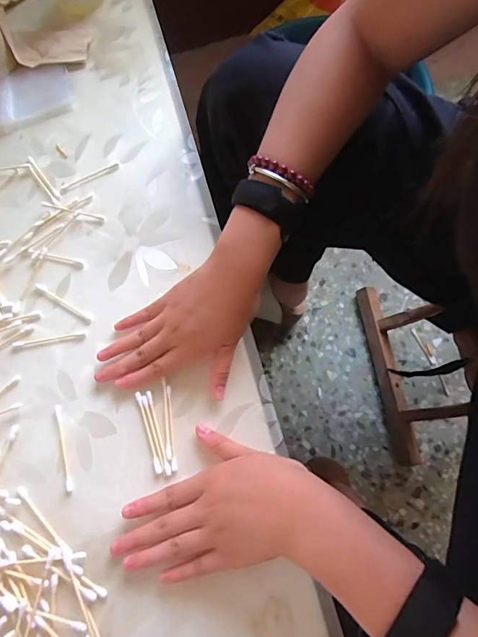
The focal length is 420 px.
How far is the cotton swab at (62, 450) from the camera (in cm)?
35.4
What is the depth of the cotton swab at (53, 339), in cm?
38.8
